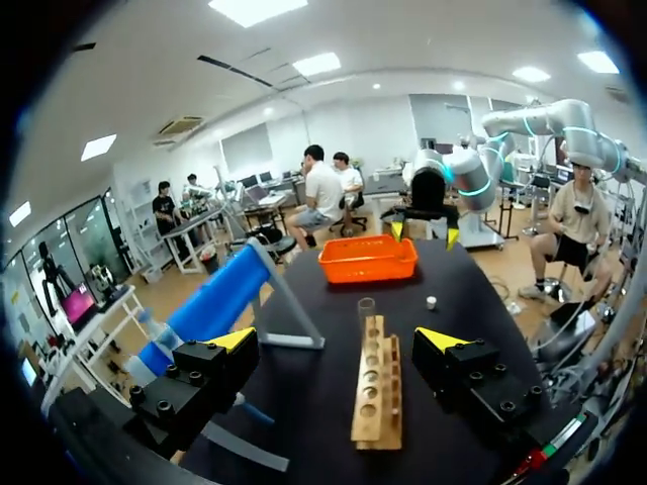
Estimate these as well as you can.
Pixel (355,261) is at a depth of 2.0 ft.
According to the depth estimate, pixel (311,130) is 15.7 ft from the camera.
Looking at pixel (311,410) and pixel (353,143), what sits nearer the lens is pixel (311,410).
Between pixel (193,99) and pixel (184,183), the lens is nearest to pixel (193,99).
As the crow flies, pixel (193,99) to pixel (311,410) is 11.9 ft.
